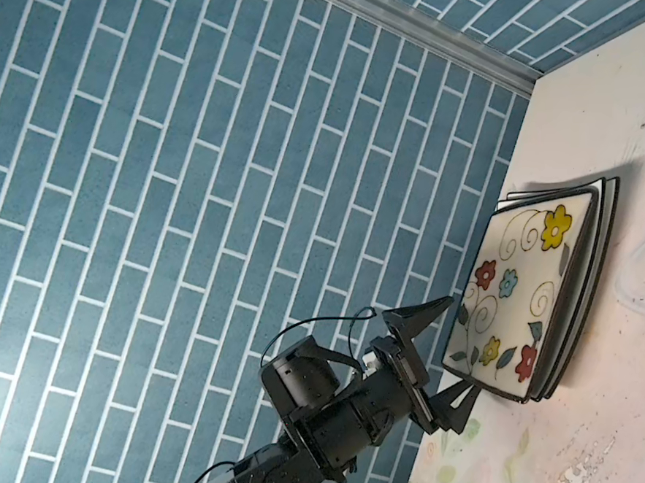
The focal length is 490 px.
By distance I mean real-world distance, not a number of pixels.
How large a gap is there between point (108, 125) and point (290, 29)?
293mm

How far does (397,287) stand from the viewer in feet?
2.588

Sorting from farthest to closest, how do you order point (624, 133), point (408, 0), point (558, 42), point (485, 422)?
point (408, 0), point (558, 42), point (485, 422), point (624, 133)

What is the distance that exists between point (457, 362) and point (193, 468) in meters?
0.437

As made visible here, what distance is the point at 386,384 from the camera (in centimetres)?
48.8

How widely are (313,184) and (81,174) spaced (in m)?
0.324

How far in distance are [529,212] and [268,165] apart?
0.385m

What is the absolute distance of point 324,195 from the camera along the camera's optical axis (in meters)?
0.772

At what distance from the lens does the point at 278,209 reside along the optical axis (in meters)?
0.763

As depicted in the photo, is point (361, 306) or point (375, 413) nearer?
point (375, 413)

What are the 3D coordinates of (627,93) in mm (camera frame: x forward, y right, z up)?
(528, 340, 153)

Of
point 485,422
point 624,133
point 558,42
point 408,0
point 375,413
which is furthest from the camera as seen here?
point 408,0

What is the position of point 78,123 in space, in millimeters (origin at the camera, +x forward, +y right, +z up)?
(728, -333, 150)

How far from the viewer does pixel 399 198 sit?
0.787m

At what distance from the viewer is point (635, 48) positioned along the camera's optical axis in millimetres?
540

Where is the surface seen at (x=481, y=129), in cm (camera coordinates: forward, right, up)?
(80.3, 26.6, 17.0)

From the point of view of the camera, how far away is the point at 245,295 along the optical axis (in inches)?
29.87

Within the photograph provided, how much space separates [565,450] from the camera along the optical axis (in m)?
0.444

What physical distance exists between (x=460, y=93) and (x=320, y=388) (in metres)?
0.531

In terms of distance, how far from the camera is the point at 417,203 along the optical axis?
0.790 meters

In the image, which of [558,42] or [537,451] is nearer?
[537,451]

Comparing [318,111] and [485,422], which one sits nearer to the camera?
[485,422]

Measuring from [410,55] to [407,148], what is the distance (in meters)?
0.137
